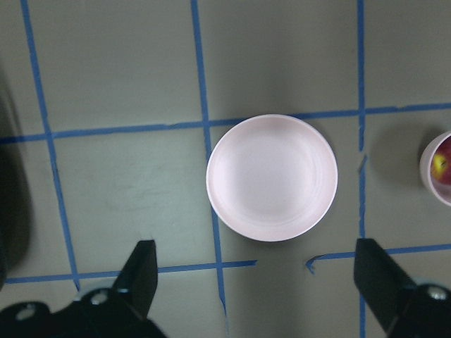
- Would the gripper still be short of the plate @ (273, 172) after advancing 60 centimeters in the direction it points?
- No.
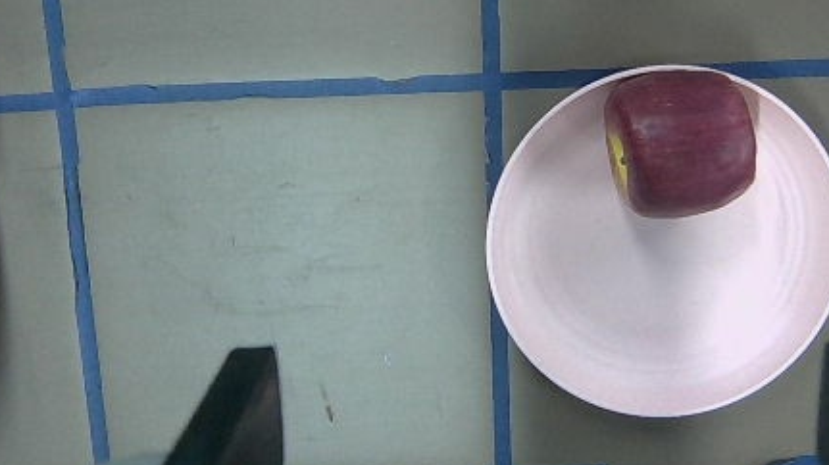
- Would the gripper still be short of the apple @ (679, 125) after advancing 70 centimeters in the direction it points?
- No.
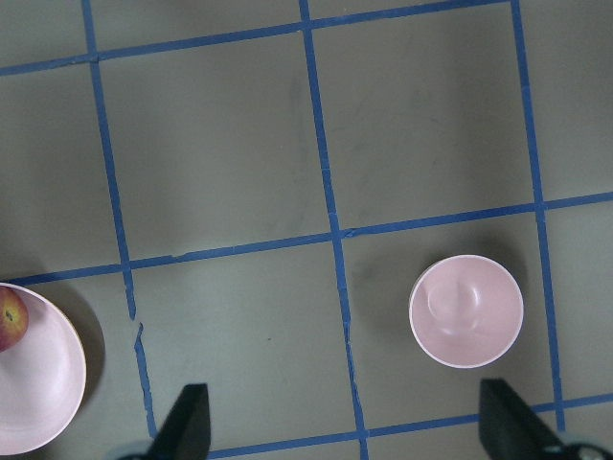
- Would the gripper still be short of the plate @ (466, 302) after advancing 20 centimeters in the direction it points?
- Yes.
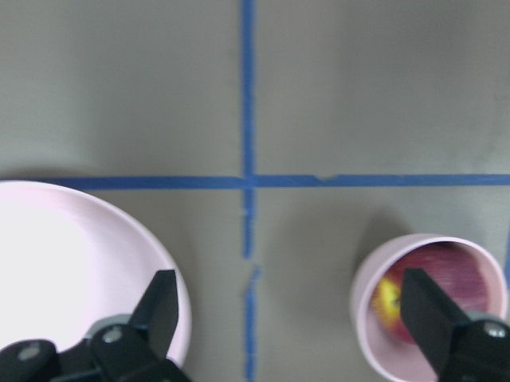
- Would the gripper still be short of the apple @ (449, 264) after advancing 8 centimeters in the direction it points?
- Yes.
